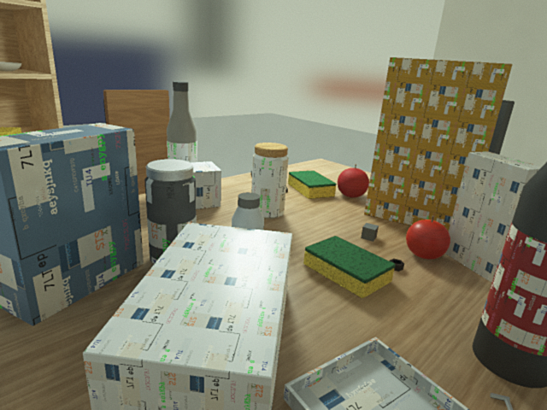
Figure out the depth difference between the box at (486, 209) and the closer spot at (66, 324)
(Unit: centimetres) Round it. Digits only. 14
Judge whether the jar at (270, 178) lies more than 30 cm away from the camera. yep
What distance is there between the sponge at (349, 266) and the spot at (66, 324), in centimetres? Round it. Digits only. 35
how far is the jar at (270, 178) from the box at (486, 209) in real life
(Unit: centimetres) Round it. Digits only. 35
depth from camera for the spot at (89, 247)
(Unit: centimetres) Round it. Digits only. 44
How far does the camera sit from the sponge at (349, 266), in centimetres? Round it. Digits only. 50
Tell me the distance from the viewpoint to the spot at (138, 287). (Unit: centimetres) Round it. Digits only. 34
